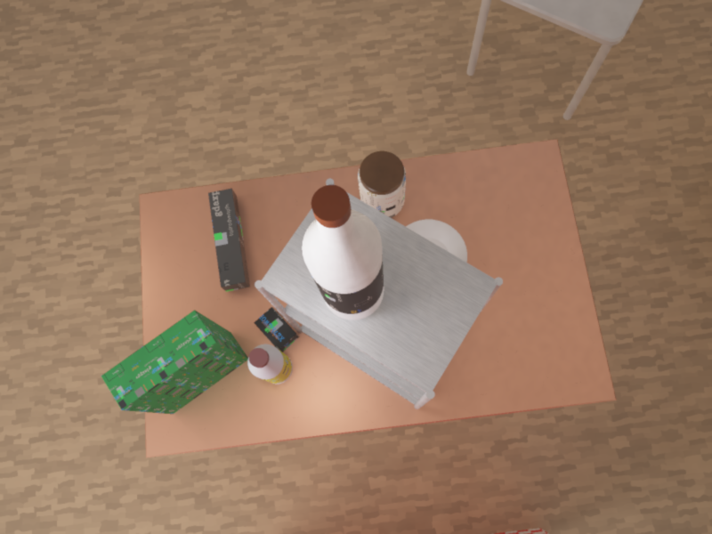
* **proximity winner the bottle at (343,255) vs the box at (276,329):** The bottle.
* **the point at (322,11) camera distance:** 2.33 m.
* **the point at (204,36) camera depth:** 2.33 m.
